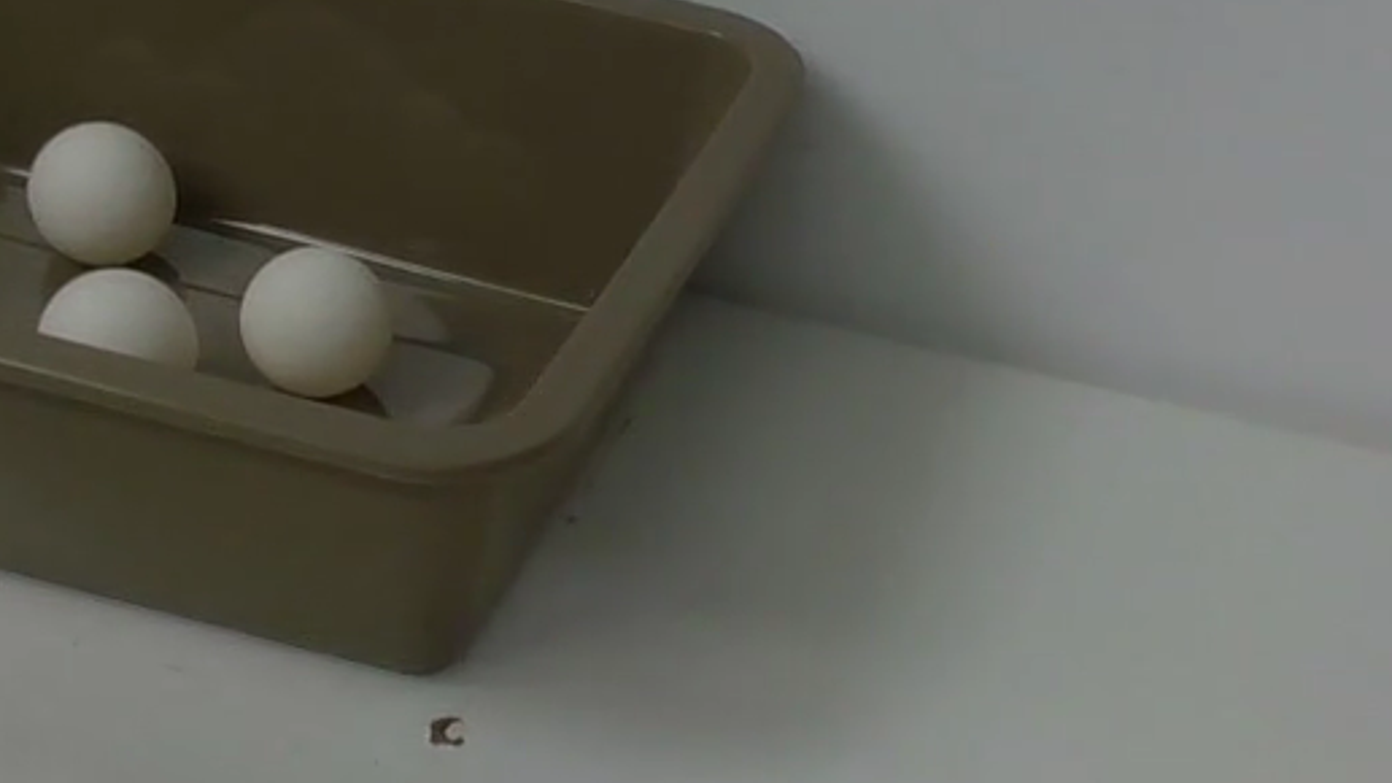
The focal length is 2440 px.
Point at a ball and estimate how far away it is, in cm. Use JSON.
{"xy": [103, 195], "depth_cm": 67.6}
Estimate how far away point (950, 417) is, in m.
0.690
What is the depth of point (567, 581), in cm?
61.7
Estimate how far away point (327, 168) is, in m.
0.711
